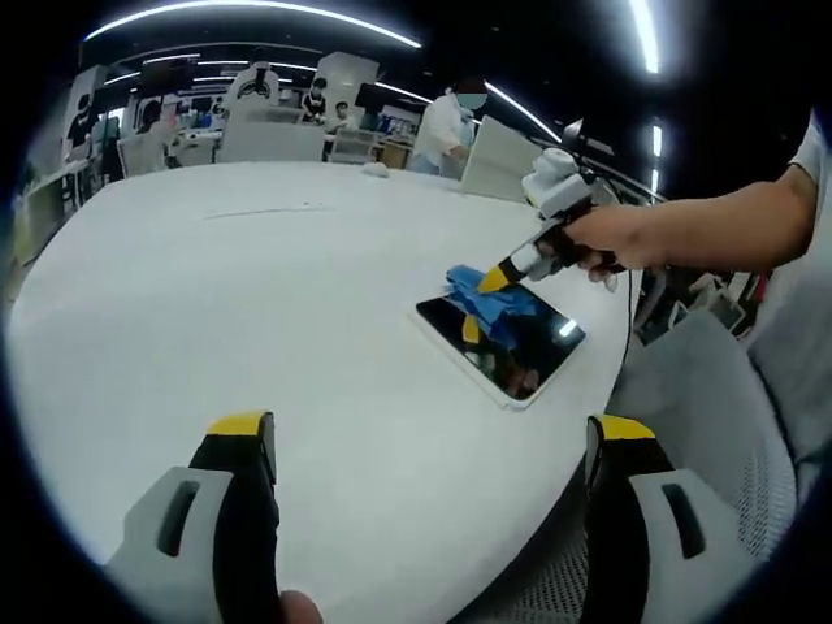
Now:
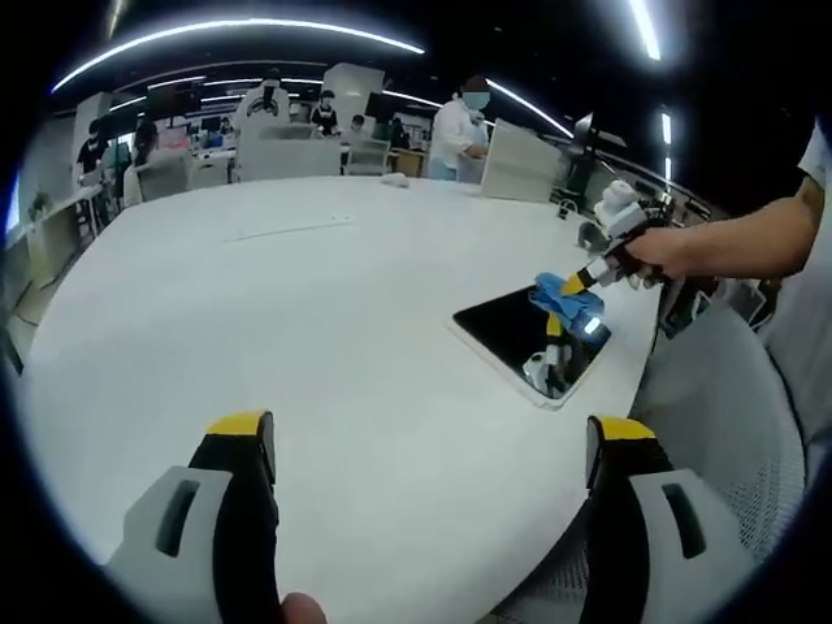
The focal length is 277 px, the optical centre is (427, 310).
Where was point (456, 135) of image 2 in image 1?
[444, 132]
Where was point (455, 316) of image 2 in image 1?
[418, 307]
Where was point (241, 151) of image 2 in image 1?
[227, 132]
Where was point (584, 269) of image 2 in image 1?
moved
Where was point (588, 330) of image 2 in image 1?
[563, 333]
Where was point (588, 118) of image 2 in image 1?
[577, 125]
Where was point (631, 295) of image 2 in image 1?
[602, 298]
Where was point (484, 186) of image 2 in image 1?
[465, 182]
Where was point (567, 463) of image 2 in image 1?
[531, 468]
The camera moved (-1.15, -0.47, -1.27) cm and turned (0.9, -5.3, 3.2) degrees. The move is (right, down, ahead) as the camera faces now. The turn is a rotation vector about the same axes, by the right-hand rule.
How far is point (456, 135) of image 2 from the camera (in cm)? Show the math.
Match in image 1: (444, 132)
Lens distortion: too large to triangulate
Depth ≈ 145.4 cm
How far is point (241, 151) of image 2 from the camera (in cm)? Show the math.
Match in image 1: (227, 132)
Lens distortion: too large to triangulate
Depth ≈ 79.8 cm
